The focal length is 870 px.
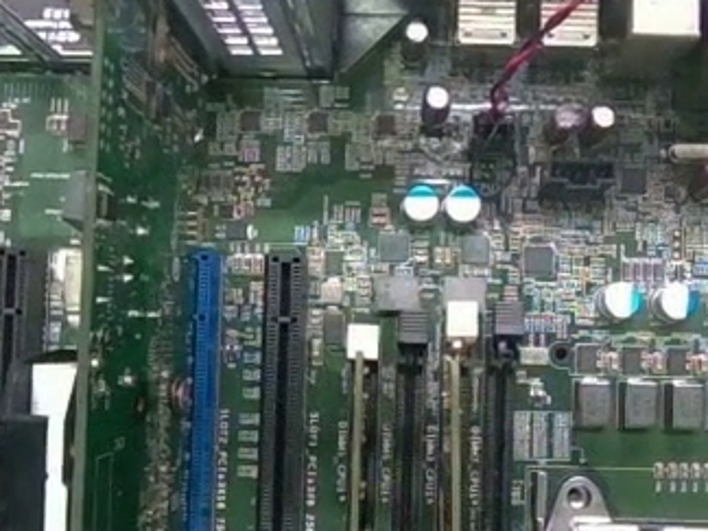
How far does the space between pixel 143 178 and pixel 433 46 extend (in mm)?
82

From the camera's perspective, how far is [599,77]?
200 millimetres

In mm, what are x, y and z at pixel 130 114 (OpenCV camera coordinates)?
(-37, -25, 148)

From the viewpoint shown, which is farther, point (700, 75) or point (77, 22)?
point (700, 75)

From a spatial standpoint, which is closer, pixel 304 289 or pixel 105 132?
pixel 105 132

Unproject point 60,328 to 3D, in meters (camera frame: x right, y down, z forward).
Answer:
(-0.067, 0.015, 0.202)

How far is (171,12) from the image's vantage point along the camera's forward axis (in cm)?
16.7

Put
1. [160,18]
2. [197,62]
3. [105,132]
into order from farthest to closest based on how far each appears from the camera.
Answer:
1. [197,62]
2. [160,18]
3. [105,132]

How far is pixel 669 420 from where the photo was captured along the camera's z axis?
7.41 inches

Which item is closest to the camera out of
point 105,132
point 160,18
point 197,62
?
point 105,132

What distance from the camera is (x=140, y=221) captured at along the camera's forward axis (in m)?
0.152

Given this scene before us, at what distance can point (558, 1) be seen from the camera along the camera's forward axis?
7.46 inches

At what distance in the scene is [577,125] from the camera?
7.47 inches

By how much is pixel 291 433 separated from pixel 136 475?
0.050 m

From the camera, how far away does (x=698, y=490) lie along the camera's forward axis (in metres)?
0.191

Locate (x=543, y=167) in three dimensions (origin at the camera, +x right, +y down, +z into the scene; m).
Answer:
(0.044, -0.023, 0.200)

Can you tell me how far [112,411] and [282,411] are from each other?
60mm

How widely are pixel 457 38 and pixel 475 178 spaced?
0.032 m

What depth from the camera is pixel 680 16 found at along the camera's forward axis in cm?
17.4

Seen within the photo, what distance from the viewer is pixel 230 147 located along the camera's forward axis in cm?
20.6

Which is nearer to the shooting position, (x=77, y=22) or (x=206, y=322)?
(x=77, y=22)

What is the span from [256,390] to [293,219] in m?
0.040

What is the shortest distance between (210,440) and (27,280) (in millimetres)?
55
